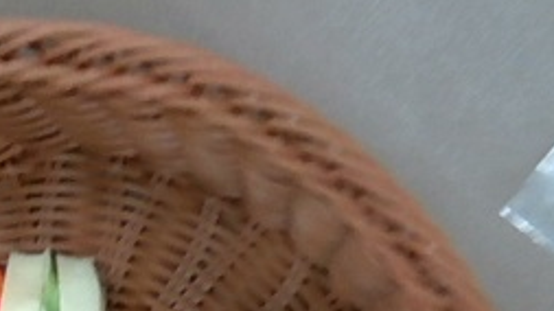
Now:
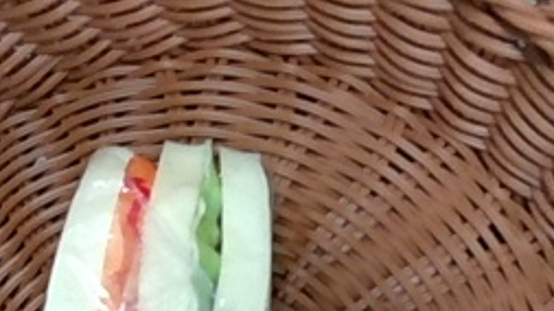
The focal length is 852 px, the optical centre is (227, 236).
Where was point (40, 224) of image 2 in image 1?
out of view
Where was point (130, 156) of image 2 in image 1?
out of view
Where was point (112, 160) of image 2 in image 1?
out of view
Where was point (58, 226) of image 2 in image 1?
out of view
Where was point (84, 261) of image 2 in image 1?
out of view
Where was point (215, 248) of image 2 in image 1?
out of view
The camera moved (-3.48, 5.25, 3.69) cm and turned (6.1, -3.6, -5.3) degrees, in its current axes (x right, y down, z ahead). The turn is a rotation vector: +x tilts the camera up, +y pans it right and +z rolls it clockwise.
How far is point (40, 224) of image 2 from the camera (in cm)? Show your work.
Same point in image 1: out of view, so can't triangulate
Estimated depth ≈ 25.4 cm
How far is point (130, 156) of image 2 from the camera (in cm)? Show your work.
Same point in image 1: out of view, so can't triangulate
Estimated depth ≈ 22.4 cm
